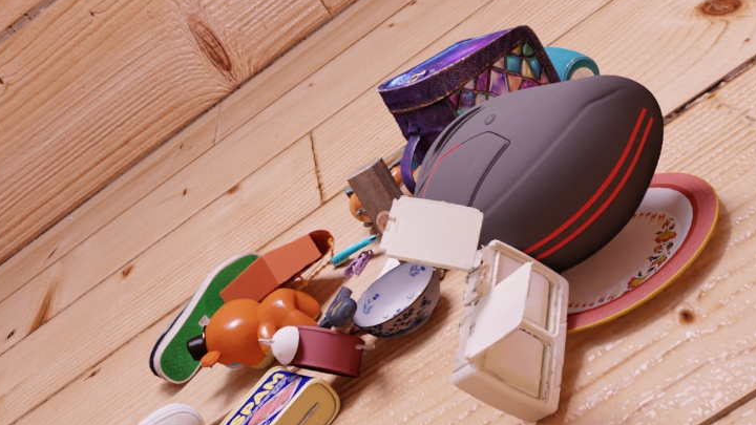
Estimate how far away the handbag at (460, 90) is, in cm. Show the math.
Endpoints: (401, 171), (549, 58)
True span ≈ 22.4 cm
Span in the image = √((549 - 401)² + (171 - 58)²) = 186 px
Focal length ≈ 960 px
Depth = focal length × true span / span in the image = 960 × 22.4 / 186 = 115.6 cm
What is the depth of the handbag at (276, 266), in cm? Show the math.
Endpoints: (224, 301), (328, 231)
True span ≈ 17.4 cm
Span in the image = √((328 - 224)² + (301 - 231)²) = 125 px
Depth = focal length × true span / span in the image = 960 × 17.4 / 125 = 133.6 cm
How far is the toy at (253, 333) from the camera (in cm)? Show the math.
Endpoints: (203, 367), (301, 290)
True span ≈ 16.1 cm
Span in the image = √((301 - 203)² + (367 - 290)²) = 125 px
Depth = focal length × true span / span in the image = 960 × 16.1 / 125 = 123.6 cm
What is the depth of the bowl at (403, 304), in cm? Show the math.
Endpoints: (356, 301), (438, 301)
True span ≈ 9.3 cm
Span in the image = 438 - 356 = 82 px
Depth = focal length × true span / span in the image = 960 × 9.3 / 82 = 108.9 cm
